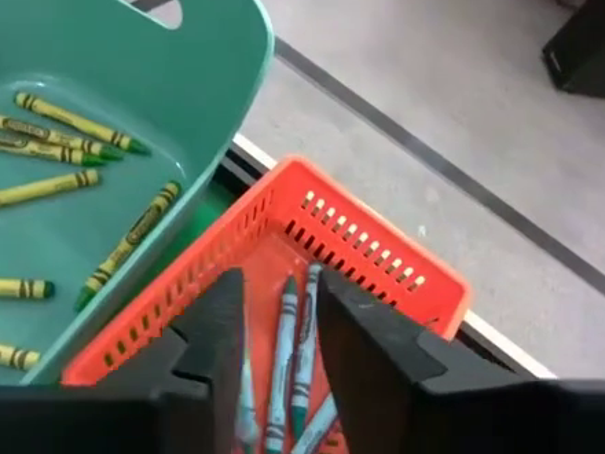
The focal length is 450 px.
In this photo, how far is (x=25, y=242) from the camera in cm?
22.0

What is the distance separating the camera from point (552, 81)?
199.9cm

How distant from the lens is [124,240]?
23.4 centimetres

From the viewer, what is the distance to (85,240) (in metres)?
0.231

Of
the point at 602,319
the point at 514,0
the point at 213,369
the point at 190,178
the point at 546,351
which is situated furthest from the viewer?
the point at 514,0

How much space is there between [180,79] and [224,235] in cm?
9.3

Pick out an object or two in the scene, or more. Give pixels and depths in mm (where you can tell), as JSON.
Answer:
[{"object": "small orange mesh bin", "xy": [360, 270]}, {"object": "blue paper-wrapped crayon", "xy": [285, 334], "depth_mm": 235}]

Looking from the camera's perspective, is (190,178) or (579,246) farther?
(579,246)

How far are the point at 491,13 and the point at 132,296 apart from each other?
93.79 inches

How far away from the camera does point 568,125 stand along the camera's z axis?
73.99 inches

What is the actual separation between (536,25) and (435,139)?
3.437 ft

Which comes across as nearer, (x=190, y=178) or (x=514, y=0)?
(x=190, y=178)

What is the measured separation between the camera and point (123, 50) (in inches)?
9.45

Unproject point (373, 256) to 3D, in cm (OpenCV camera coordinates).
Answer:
(3.6, 1.5, 24.0)

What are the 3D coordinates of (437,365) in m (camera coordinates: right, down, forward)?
(0.019, 0.020, 0.066)

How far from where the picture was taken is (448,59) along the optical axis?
6.196 feet

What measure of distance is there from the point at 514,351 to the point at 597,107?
2127 mm

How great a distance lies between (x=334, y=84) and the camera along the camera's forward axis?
1.641 metres
